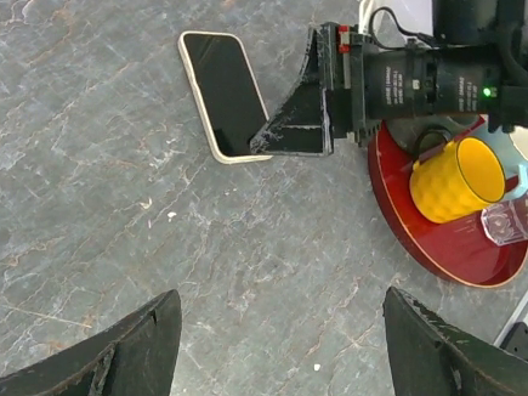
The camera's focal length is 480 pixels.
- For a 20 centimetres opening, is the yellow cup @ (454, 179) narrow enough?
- Yes.
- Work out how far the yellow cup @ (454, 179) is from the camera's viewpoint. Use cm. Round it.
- Close to 55 centimetres.
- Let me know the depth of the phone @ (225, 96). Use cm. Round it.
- Looks like 51 centimetres.
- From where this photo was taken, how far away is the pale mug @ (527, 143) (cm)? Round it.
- Its depth is about 59 centimetres.
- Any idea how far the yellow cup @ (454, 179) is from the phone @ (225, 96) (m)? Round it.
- It comes to 0.28 metres.
